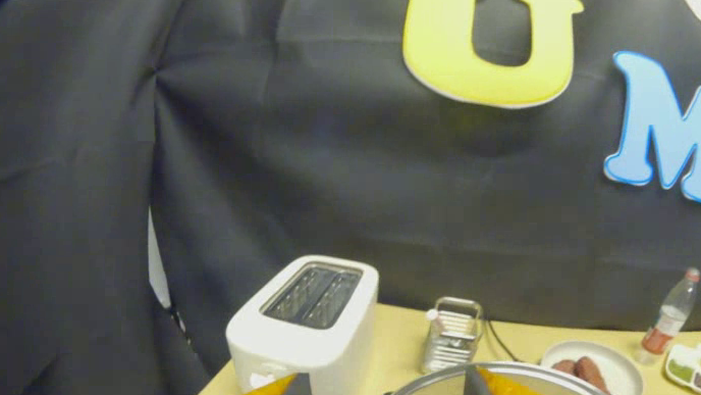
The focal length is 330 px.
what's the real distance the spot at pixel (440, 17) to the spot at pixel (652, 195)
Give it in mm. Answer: The real-world distance between the spot at pixel (440, 17) and the spot at pixel (652, 195) is approximately 554 mm.
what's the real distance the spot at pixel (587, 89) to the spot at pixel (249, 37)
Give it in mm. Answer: The real-world distance between the spot at pixel (587, 89) and the spot at pixel (249, 37) is approximately 653 mm.
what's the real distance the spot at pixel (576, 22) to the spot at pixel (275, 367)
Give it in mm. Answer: The real-world distance between the spot at pixel (576, 22) and the spot at pixel (275, 367) is approximately 756 mm.
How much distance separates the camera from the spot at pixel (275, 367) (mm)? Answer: Judging by eye, the spot at pixel (275, 367) is 266 mm from the camera.
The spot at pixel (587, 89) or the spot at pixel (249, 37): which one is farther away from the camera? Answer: Between the spot at pixel (587, 89) and the spot at pixel (249, 37), the greater distance from the camera belongs to the spot at pixel (249, 37).
